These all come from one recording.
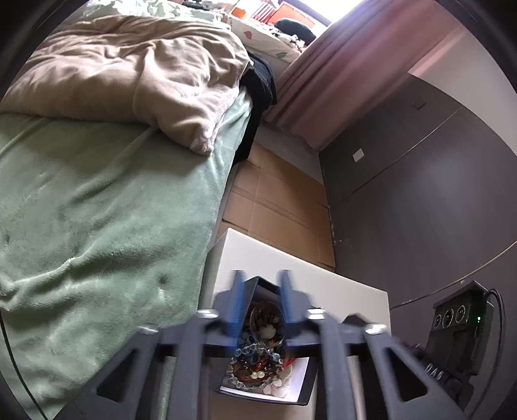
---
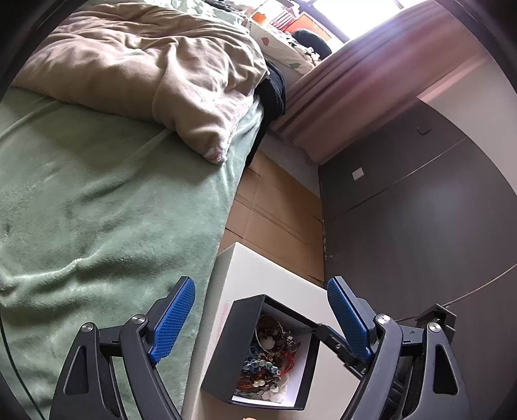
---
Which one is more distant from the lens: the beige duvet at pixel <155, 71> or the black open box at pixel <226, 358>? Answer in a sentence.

Between the beige duvet at pixel <155, 71> and the black open box at pixel <226, 358>, the object deeper in the scene is the beige duvet.

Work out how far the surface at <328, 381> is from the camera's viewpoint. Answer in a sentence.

The surface at <328, 381> appears at a camera distance of 257 mm.

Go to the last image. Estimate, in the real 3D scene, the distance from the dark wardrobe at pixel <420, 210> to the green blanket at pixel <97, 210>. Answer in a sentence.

The dark wardrobe at pixel <420, 210> and the green blanket at pixel <97, 210> are 1147 mm apart.

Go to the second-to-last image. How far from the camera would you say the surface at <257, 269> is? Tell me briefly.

The depth of the surface at <257, 269> is 260 mm.

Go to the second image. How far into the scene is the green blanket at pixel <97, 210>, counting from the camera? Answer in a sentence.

The distance between the camera and the green blanket at pixel <97, 210> comes out to 163 mm.

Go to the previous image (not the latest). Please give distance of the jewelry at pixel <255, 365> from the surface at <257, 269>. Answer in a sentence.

Measured point to point, the jewelry at pixel <255, 365> and the surface at <257, 269> are 126 mm apart.

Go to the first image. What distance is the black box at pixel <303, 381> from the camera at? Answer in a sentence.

The camera sees the black box at pixel <303, 381> at a depth of 163 mm.

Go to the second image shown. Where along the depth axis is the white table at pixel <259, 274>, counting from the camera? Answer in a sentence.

By my estimate, the white table at pixel <259, 274> is 273 mm from the camera.

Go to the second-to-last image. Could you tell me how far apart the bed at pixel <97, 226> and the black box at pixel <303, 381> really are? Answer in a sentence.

A string stretched from the bed at pixel <97, 226> to the black box at pixel <303, 381> would measure 282 mm.

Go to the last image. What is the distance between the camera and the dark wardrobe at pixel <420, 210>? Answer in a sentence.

By my estimate, the dark wardrobe at pixel <420, 210> is 756 mm from the camera.

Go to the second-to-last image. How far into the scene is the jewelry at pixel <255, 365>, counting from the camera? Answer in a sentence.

The distance between the lens and the jewelry at pixel <255, 365> is 170 mm.

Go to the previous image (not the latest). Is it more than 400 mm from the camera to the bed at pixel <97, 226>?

No.

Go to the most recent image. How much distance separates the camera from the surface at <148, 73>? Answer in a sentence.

The distance from the camera to the surface at <148, 73> is 187 mm.

